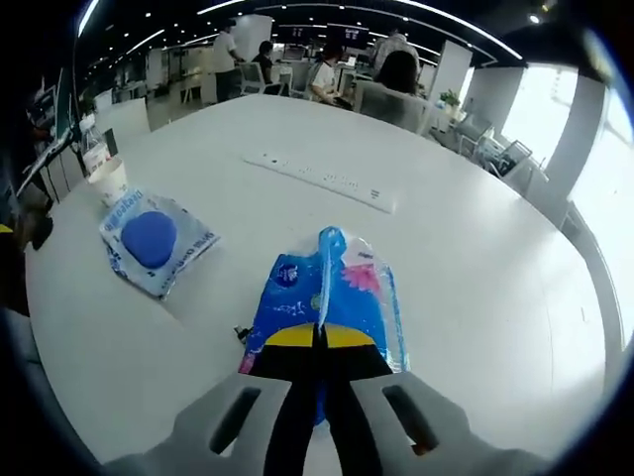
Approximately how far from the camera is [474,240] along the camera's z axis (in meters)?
0.317

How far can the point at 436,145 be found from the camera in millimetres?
686

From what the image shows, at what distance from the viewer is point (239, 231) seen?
0.251 metres

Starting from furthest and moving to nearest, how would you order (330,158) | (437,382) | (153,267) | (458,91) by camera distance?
(458,91) > (330,158) > (153,267) > (437,382)

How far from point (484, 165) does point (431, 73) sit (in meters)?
3.595

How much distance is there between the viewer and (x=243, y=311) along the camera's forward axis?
0.184 meters

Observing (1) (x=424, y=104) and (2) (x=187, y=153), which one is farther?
(1) (x=424, y=104)

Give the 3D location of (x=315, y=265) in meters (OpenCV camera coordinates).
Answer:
(-0.003, 0.020, 0.133)

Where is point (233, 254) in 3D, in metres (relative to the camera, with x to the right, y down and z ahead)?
(-0.100, 0.023, 0.227)

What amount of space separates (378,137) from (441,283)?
1.624 ft

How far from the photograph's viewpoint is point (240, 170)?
34.6 cm

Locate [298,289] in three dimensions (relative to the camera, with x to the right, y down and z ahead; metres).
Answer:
(-0.013, 0.033, 0.124)

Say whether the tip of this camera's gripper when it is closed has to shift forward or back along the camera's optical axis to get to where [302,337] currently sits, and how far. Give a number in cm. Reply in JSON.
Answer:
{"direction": "back", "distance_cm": 4.0}

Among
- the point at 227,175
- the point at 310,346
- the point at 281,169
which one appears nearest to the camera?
the point at 310,346

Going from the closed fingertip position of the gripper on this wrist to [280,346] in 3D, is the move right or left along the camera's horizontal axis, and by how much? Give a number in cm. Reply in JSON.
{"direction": "left", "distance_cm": 2.8}

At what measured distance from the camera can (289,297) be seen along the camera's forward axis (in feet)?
0.398

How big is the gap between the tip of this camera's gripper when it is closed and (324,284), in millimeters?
30

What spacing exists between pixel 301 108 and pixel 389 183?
52.1 cm

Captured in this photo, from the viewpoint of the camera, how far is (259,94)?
0.822 meters

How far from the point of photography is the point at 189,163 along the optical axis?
1.137ft

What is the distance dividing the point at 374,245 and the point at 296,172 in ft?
0.631

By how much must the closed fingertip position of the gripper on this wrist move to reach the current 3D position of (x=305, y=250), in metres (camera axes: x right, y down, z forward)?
(-0.028, -0.036, 0.120)

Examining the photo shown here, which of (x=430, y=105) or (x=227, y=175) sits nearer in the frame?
(x=227, y=175)

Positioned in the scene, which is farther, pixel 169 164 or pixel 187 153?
pixel 187 153

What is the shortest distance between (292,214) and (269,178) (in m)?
0.099

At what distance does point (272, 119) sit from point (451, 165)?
588mm

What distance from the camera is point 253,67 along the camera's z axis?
1.882 meters
